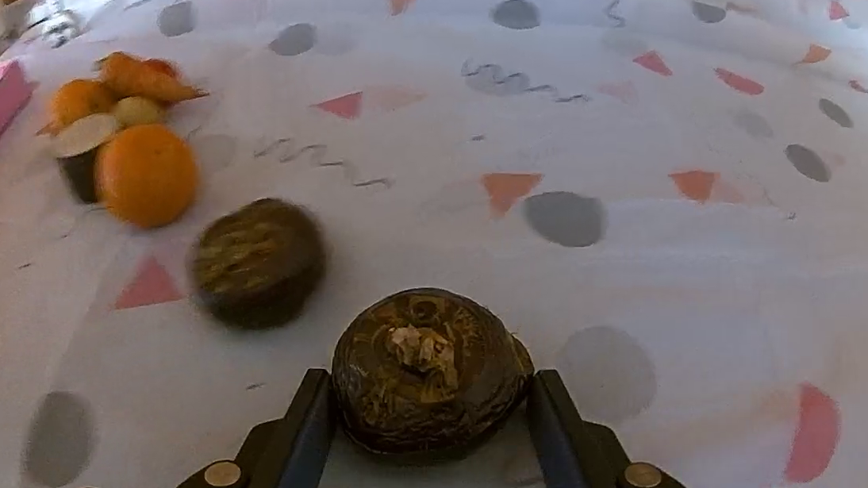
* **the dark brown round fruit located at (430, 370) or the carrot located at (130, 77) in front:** The dark brown round fruit.
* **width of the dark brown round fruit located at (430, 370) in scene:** 43 mm.
